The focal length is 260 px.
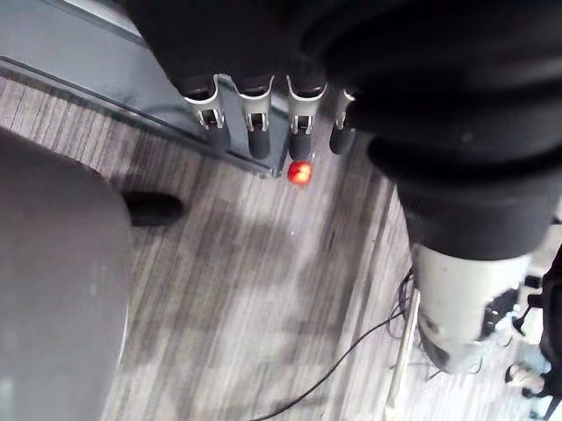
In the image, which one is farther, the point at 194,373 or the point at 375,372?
the point at 375,372

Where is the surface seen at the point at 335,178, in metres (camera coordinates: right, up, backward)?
(0.129, 0.113, -0.743)

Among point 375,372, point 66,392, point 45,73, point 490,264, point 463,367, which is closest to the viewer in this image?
point 490,264

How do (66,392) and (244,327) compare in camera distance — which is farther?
(244,327)

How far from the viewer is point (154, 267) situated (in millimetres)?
580

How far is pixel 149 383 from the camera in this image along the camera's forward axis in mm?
603

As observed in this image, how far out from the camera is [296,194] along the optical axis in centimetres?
69.9

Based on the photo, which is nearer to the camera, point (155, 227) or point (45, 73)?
point (45, 73)

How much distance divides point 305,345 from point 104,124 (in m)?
0.721

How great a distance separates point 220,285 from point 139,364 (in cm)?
23.7

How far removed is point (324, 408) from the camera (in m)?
0.827

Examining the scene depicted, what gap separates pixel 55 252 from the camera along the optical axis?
0.453 ft

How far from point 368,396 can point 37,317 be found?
3.378 ft

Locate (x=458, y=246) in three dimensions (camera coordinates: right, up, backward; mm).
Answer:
(55, -9, -87)

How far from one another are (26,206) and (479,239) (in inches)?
7.39

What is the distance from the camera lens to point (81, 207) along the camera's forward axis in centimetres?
16.2

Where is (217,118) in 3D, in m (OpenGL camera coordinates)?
(-0.038, 0.052, -0.139)

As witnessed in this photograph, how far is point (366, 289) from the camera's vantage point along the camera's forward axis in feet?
2.771

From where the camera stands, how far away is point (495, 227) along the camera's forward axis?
0.077 metres

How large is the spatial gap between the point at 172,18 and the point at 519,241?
11.2 centimetres

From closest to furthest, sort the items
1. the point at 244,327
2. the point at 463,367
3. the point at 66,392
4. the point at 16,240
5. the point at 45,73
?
the point at 16,240, the point at 66,392, the point at 463,367, the point at 45,73, the point at 244,327

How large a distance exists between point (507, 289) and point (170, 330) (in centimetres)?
66.3

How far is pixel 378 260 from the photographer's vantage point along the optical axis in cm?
85.1
